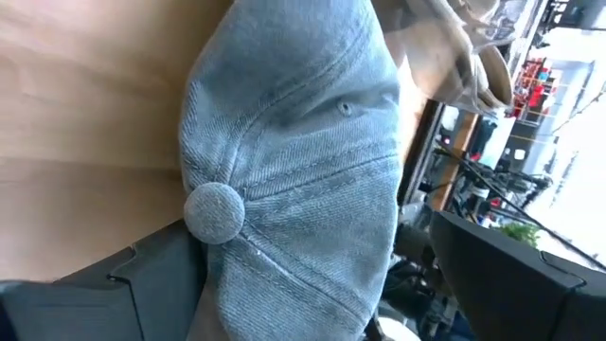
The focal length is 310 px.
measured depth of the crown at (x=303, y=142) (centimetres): 9.7
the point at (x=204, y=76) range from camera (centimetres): 8.8
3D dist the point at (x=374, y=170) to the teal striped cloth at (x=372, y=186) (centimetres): Teal striped cloth not visible
